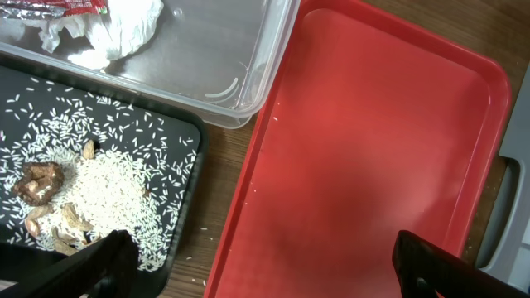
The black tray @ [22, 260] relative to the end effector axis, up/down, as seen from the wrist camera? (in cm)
14 centimetres down.

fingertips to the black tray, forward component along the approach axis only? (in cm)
11 centimetres.

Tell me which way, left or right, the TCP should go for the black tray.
Left.

